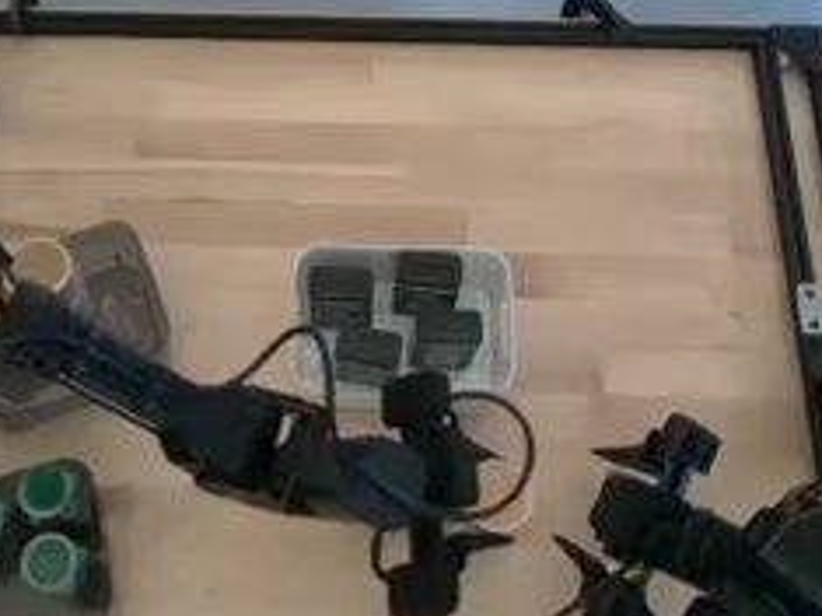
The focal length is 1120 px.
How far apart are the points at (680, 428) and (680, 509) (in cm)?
7.0
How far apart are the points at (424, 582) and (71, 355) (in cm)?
31.9
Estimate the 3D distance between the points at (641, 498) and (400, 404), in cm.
20.2
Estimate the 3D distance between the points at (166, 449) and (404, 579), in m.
0.215
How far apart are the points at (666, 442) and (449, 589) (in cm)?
21.0
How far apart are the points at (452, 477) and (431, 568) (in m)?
0.080
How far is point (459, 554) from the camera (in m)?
0.850
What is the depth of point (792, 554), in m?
0.719
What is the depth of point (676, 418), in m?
0.887
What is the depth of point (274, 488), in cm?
78.6
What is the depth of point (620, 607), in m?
0.855
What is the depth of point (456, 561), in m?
0.852
